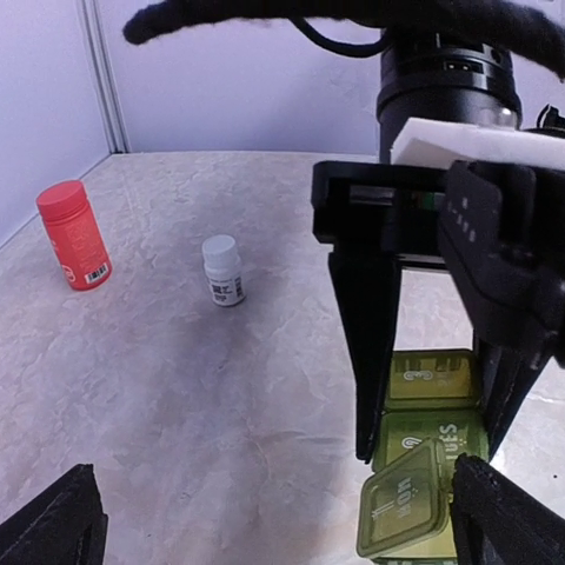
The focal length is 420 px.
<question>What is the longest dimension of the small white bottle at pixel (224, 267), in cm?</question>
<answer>6.5 cm.</answer>
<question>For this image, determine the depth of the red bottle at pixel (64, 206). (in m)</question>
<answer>0.358 m.</answer>
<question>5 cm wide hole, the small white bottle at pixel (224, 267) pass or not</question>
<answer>Yes.</answer>
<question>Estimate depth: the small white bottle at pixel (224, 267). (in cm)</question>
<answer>35.2 cm.</answer>
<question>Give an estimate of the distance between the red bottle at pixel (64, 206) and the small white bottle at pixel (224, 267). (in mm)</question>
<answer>168 mm.</answer>
